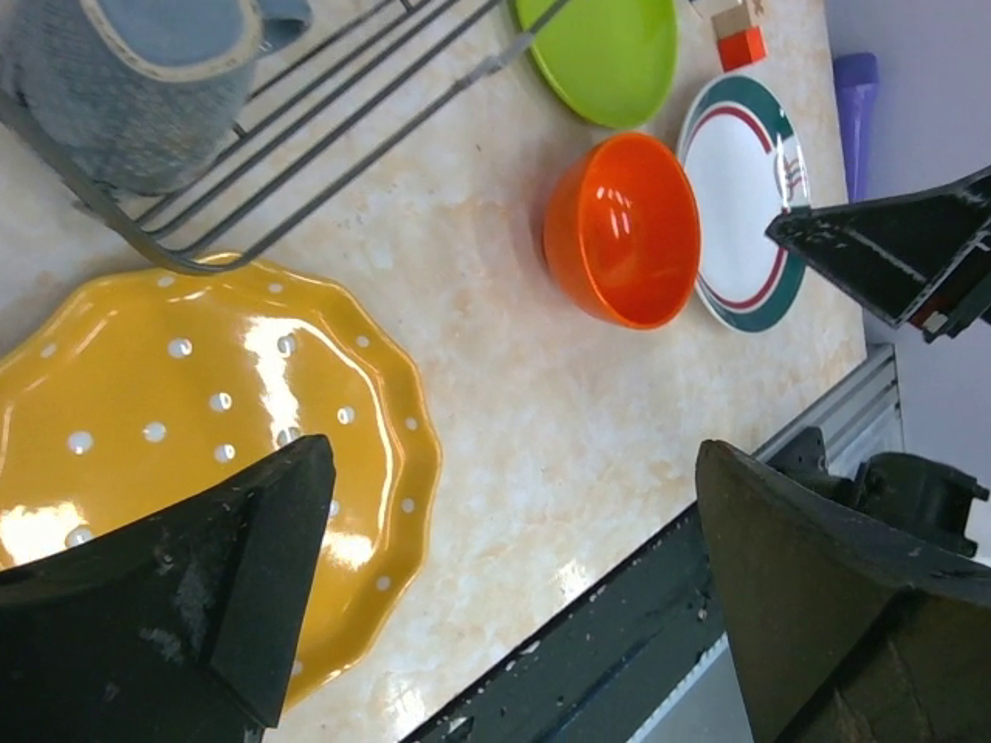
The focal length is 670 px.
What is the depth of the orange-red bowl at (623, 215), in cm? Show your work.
Real span: about 10.8 cm
Edges: (620, 135), (620, 324)
Apparent span = 324 - 135 = 189 px
Distance = focal length * real span / apparent span = 670 * 10.8 / 189 = 38.3 cm
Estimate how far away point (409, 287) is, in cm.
34.8
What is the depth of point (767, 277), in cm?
56.7
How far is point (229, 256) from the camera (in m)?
0.27
